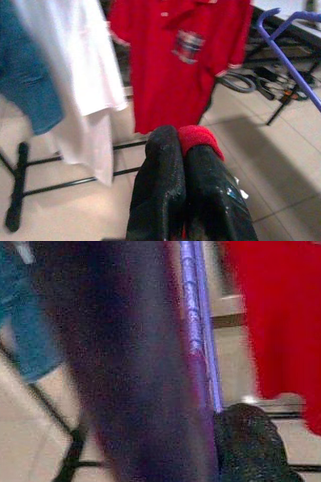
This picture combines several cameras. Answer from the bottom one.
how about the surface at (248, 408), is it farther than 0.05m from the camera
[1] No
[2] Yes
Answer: [2]
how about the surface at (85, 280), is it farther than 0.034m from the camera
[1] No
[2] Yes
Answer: [2]
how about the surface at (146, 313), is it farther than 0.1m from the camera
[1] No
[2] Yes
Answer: [1]
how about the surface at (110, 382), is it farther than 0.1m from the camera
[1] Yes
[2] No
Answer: [2]
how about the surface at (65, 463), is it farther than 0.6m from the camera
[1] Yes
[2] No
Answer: [1]
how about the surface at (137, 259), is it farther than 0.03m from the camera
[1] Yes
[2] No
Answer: [1]
